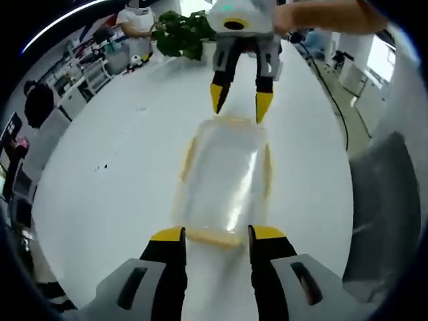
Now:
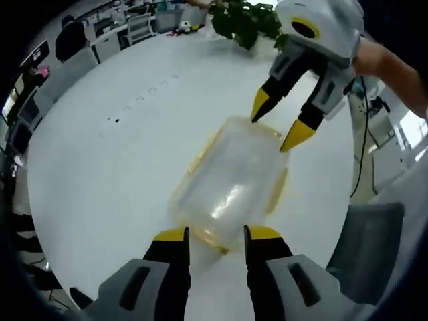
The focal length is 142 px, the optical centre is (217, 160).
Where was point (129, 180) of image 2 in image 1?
[133, 213]
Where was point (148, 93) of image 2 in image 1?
[124, 131]
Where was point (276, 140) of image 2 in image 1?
[249, 125]
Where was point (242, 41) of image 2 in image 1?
[191, 54]
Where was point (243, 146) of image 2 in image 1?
[223, 144]
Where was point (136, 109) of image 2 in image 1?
[118, 149]
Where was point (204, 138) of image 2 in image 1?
[186, 151]
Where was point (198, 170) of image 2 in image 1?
[191, 180]
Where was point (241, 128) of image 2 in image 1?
[214, 129]
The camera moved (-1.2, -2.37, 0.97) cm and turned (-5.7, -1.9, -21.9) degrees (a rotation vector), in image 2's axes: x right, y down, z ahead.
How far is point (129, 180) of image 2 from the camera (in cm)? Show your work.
Same point in image 1: (133, 213)
Lens distortion: too large to triangulate
Estimated depth ≈ 21.5 cm
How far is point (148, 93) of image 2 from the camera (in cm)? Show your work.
Same point in image 1: (124, 131)
Lens distortion: too large to triangulate
Estimated depth ≈ 30.9 cm
